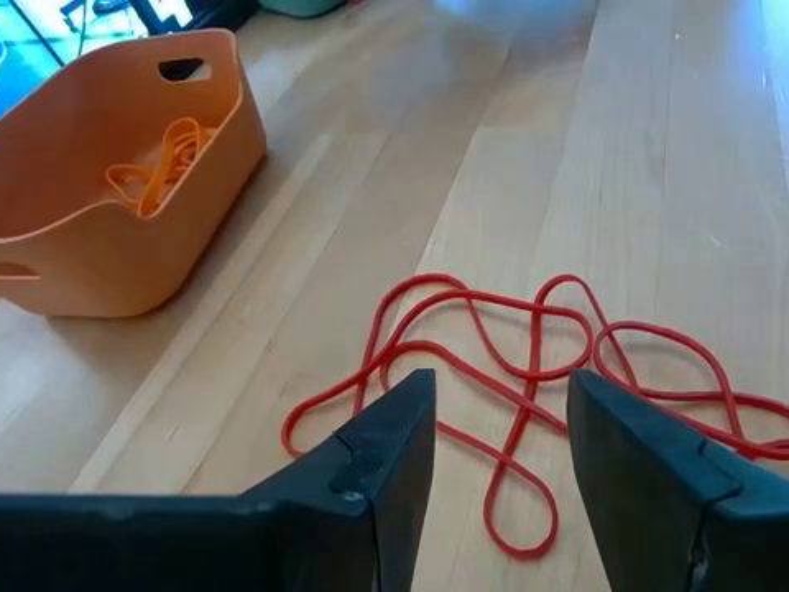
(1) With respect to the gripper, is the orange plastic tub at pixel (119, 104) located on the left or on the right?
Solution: The lateral correction needed for the orange plastic tub at pixel (119, 104) is to the left.
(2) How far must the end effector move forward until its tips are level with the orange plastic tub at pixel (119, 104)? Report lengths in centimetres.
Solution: Depth-wise, along the approach, the orange plastic tub at pixel (119, 104) lies in front of the fingers by 21.4 cm.
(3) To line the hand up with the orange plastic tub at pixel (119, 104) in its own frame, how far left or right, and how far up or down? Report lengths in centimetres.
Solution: The sideways and vertical offset from the gripper's axis to the orange plastic tub at pixel (119, 104) is 19.7 cm to the left and 5.8 cm up.
